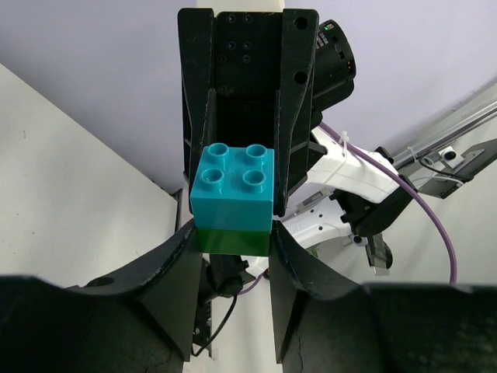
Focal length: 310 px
<question>gripper aperture needed for the teal brick at (234, 187) (millimetres)? Roughly is fine.</question>
<answer>32 millimeters</answer>
<question>For this image, determine the depth of the teal brick at (234, 187). Answer in millimetres. Roughly is fine.</question>
<answer>119 millimeters</answer>
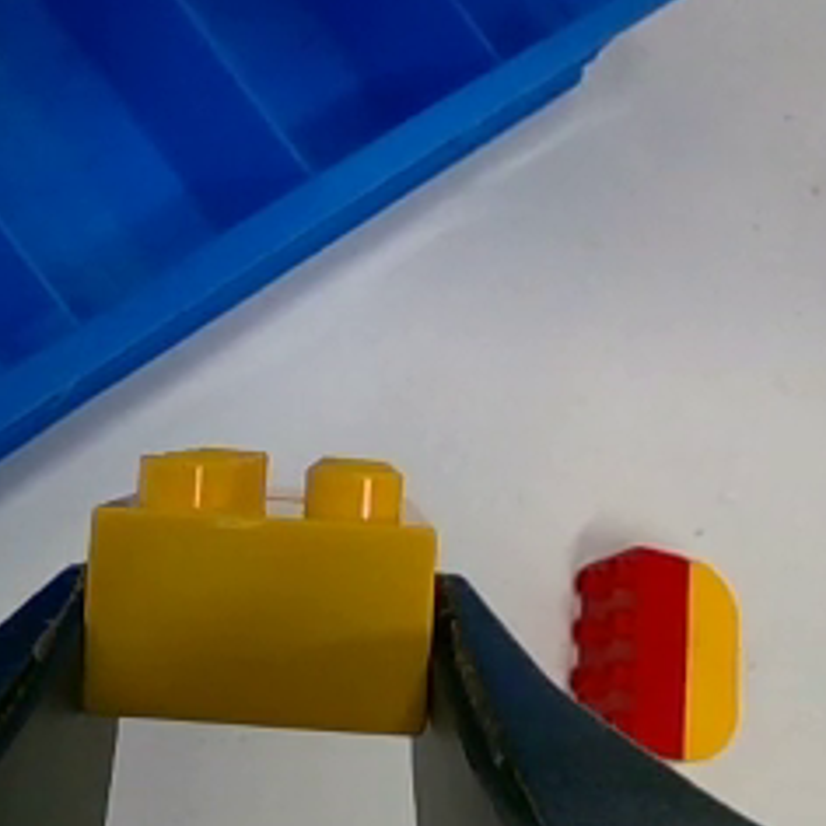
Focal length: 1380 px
<question>gripper aperture needed for the yellow lego at (257, 600) (millimetres)? Roughly is fine.</question>
<answer>31 millimeters</answer>
<question>For this image, determine the depth of the yellow lego at (257, 600). Answer in millimetres. Roughly is fine.</question>
<answer>122 millimeters</answer>
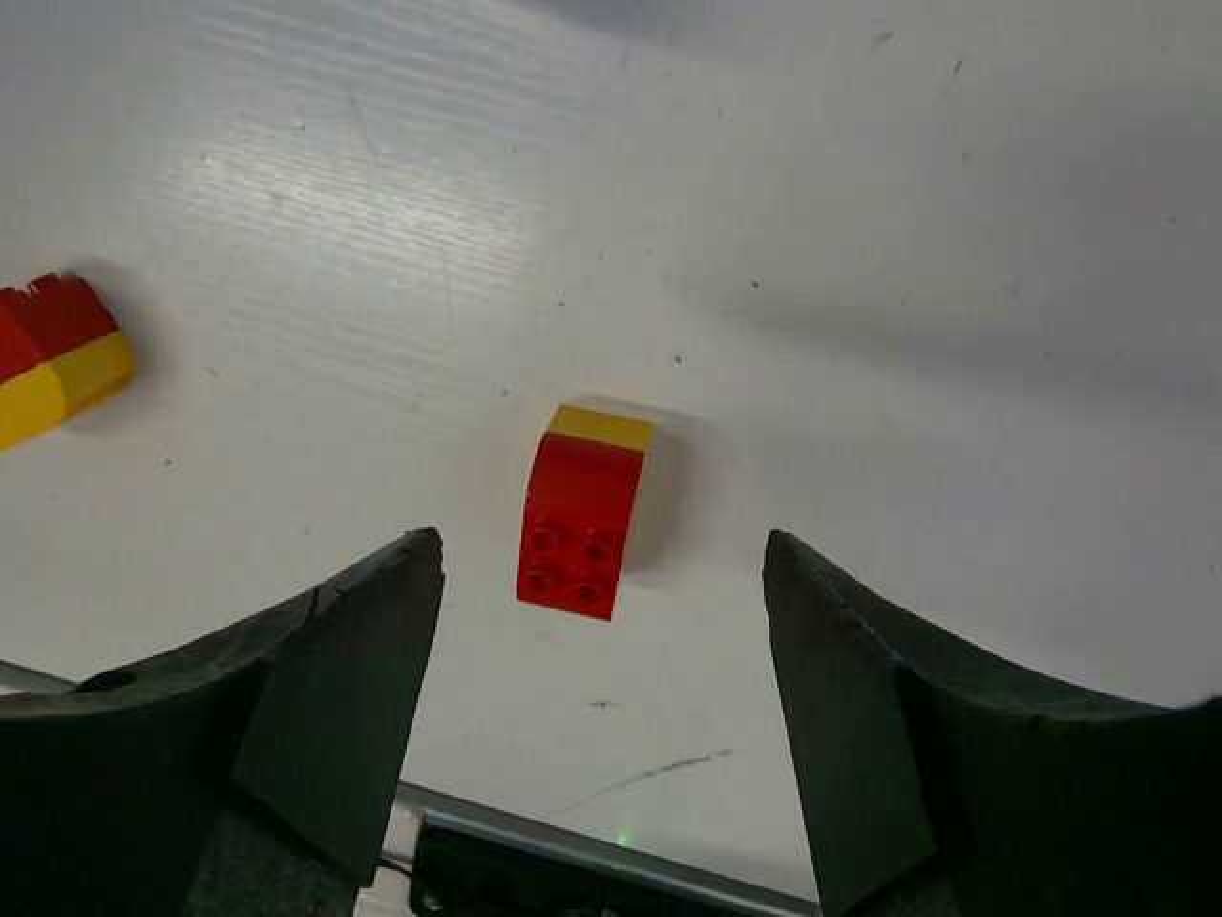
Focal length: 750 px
<question>gripper aperture needed for the red-and-yellow brick at (583, 526) (millimetres)? Roughly is fine.</question>
<answer>32 millimeters</answer>
<question>For this image, determine the depth of the red-and-yellow brick at (583, 526). Answer in millimetres. Roughly is fine.</question>
<answer>224 millimeters</answer>
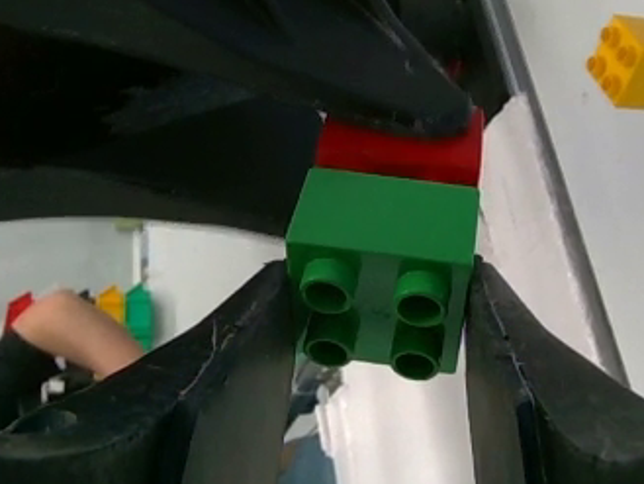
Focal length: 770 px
<question>gripper aperture needed for the green brick at (386, 234) (millimetres)? Roughly is fine.</question>
<answer>30 millimeters</answer>
<question>For this image, determine the depth of the green brick at (386, 234). Answer in millimetres. Roughly is fine.</question>
<answer>129 millimeters</answer>
